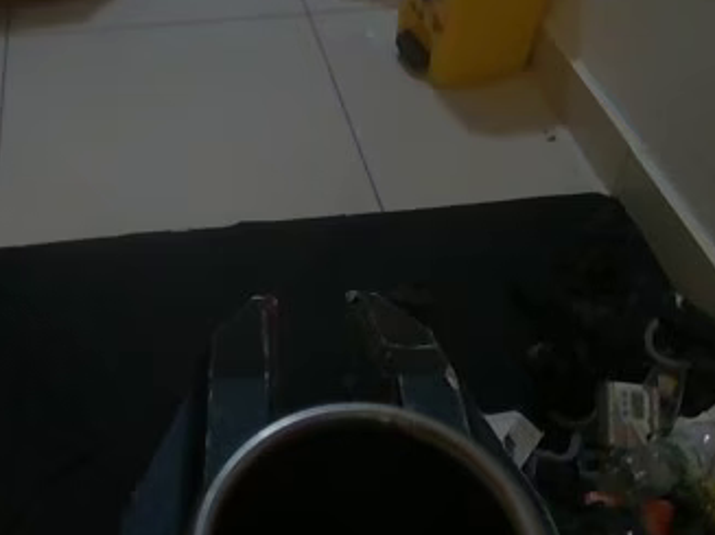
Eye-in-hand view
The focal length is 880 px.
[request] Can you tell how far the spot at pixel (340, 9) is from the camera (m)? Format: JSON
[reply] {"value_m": 1.629}
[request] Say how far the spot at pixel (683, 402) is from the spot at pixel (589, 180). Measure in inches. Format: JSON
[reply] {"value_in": 16.5}
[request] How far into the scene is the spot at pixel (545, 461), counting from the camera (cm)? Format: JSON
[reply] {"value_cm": 97.9}
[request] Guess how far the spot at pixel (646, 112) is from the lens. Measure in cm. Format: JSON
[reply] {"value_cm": 124.6}
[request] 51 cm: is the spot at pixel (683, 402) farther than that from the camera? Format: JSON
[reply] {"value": true}
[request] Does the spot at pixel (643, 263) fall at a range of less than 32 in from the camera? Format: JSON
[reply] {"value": false}
